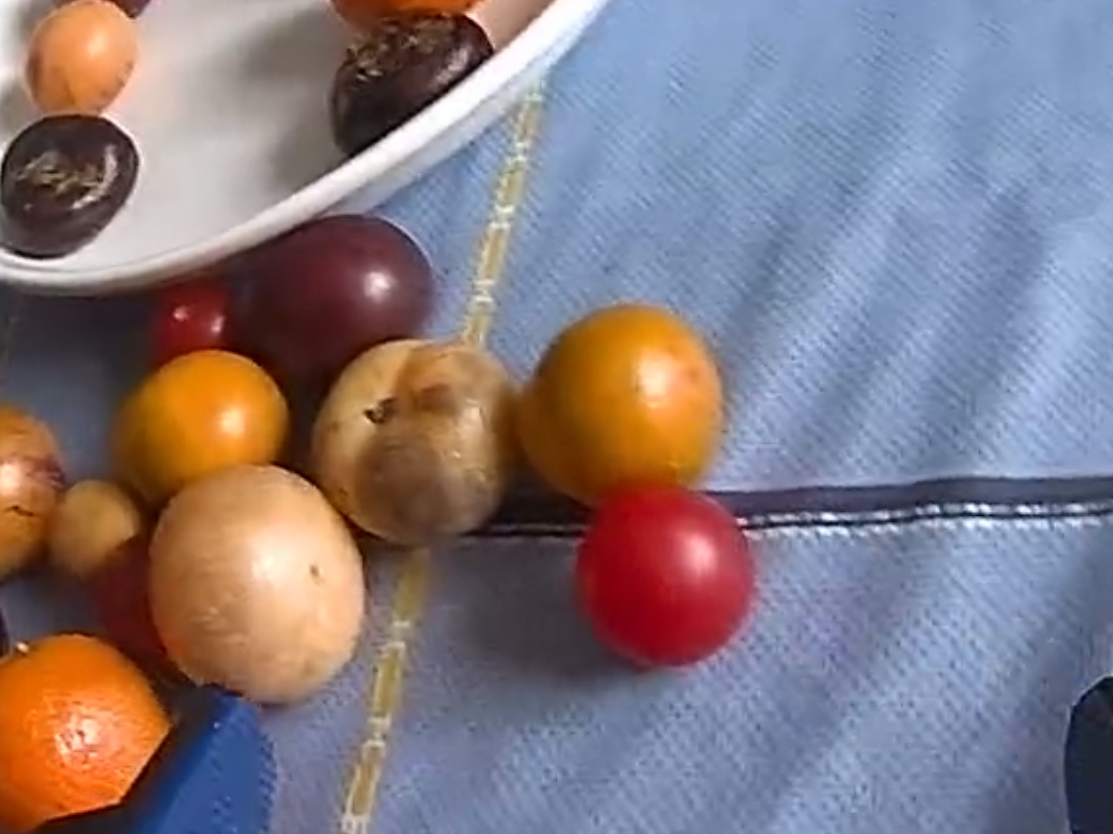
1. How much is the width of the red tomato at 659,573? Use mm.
30 mm.
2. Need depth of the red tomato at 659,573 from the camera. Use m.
0.198 m.
